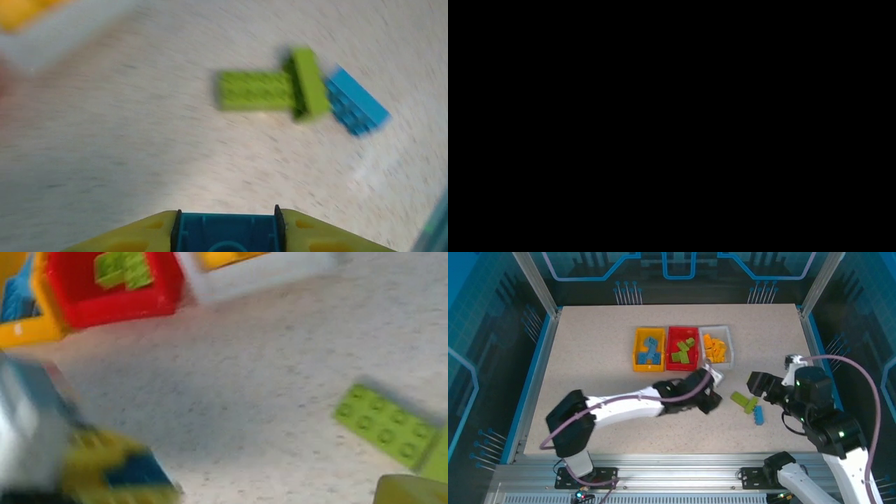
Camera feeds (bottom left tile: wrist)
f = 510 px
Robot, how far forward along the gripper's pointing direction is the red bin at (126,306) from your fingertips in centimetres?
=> 36.1
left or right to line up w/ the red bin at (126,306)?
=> left
